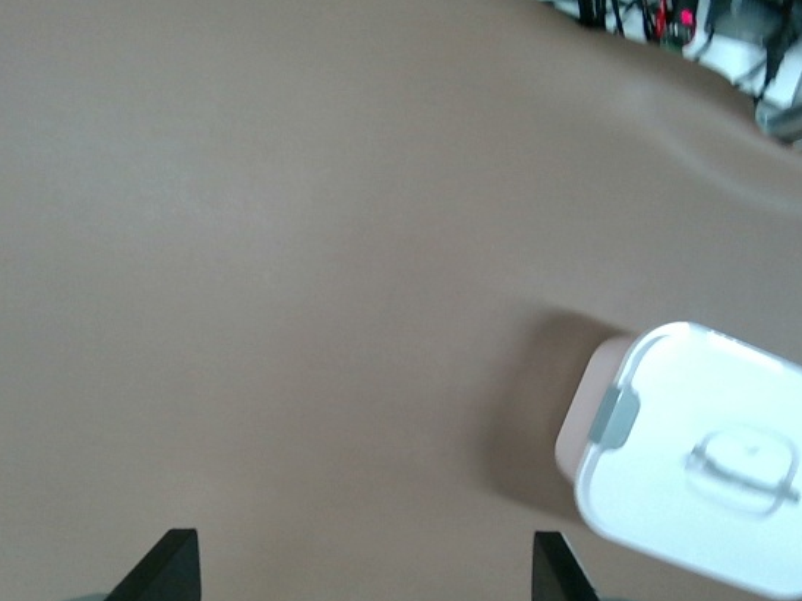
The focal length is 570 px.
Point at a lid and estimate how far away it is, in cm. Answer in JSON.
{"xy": [723, 470], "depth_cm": 60.4}
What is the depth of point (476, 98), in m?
0.684
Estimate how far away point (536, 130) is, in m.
0.695
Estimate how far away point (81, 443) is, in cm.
67.5
